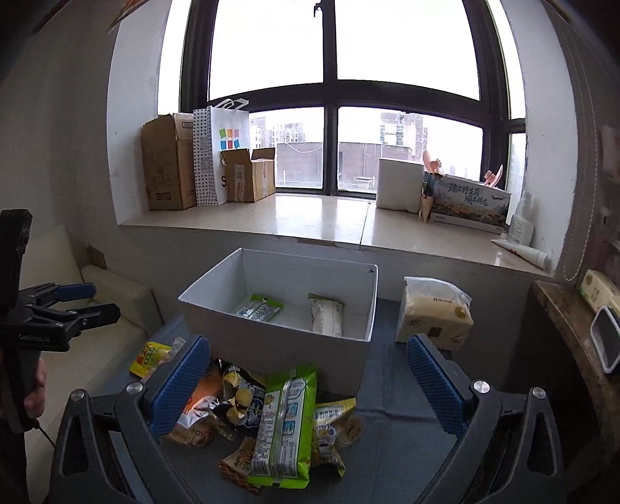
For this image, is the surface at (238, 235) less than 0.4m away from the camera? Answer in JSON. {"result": false}
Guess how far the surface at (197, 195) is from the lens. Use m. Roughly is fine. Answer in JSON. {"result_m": 0.86}
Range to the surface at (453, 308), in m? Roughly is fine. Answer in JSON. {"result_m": 0.36}
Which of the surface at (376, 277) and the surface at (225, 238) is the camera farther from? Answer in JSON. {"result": "surface at (225, 238)"}
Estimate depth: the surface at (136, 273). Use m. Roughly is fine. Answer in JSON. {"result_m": 0.80}
